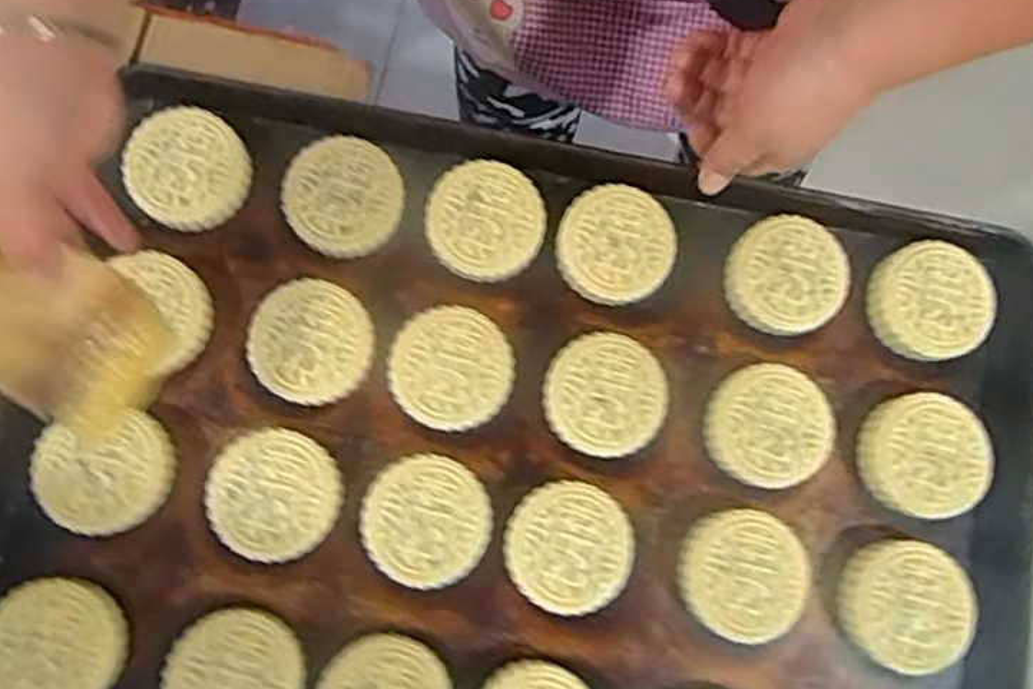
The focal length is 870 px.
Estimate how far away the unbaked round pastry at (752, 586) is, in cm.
50.1
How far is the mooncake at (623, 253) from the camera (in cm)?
53.7
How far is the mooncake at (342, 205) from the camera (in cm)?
53.9
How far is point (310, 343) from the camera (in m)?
0.51
